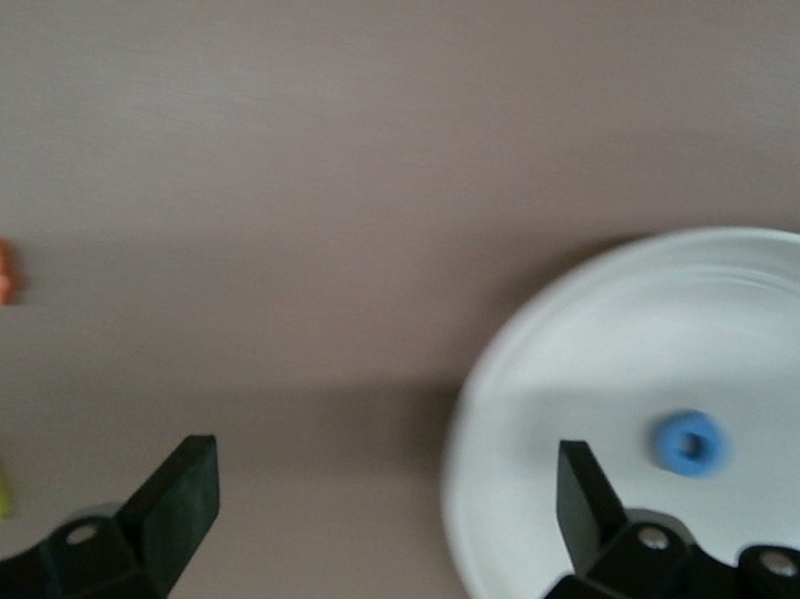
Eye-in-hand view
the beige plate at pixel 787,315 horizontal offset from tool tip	14.4 cm to the right
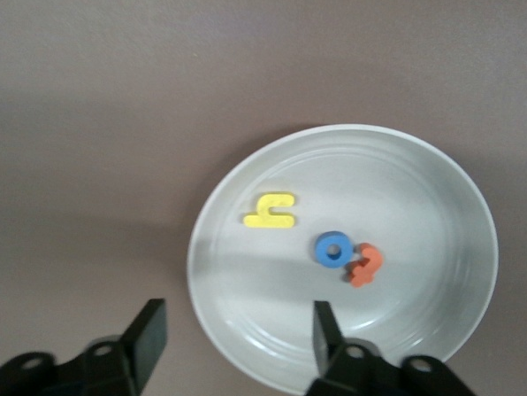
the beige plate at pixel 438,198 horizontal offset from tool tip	12.3 cm to the right
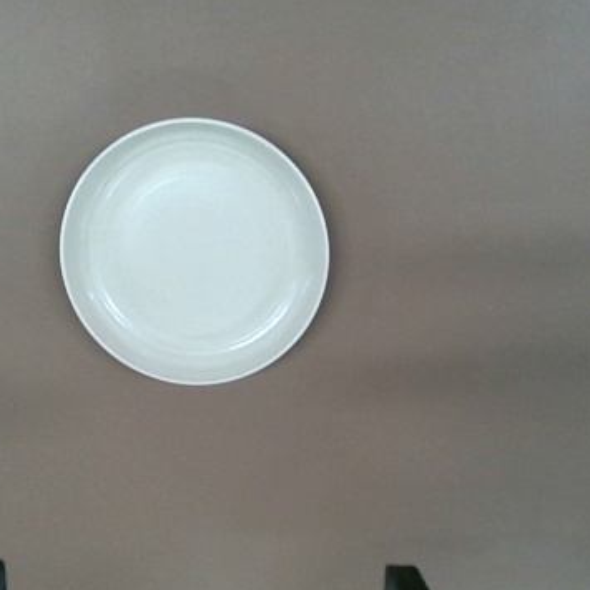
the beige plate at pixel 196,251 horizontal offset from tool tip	2.1 cm to the left
